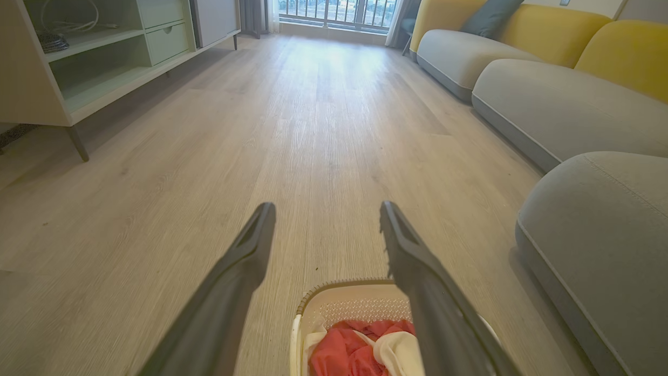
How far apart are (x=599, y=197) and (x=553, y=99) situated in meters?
0.827

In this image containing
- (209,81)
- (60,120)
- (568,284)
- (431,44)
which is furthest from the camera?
(431,44)

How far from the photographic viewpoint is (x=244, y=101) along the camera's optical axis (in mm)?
1453

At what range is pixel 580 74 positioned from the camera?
1294 mm

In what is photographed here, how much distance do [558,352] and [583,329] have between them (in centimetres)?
8.2

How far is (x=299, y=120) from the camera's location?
1.346 m

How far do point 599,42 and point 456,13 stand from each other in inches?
56.86

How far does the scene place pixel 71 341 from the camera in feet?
1.575

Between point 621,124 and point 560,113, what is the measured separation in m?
0.239

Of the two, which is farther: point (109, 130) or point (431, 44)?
point (431, 44)

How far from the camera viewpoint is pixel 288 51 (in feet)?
8.667

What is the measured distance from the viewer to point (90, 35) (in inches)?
34.34

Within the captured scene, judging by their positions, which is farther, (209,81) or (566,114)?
(209,81)

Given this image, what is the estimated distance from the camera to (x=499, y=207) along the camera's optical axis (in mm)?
937

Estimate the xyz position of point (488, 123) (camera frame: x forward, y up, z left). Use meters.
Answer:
(1.590, 0.398, -0.950)

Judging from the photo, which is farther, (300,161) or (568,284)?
(300,161)

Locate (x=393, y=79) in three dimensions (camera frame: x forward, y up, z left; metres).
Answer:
(2.174, 0.913, -0.492)

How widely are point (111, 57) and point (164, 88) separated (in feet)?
1.211

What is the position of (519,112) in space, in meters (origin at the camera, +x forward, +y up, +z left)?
(1.269, 0.377, -0.921)

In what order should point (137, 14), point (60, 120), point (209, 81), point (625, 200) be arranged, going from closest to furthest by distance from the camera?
point (625, 200) < point (60, 120) < point (137, 14) < point (209, 81)

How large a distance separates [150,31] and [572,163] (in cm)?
156.8

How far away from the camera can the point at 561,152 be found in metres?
1.023

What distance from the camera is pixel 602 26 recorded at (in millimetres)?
1488
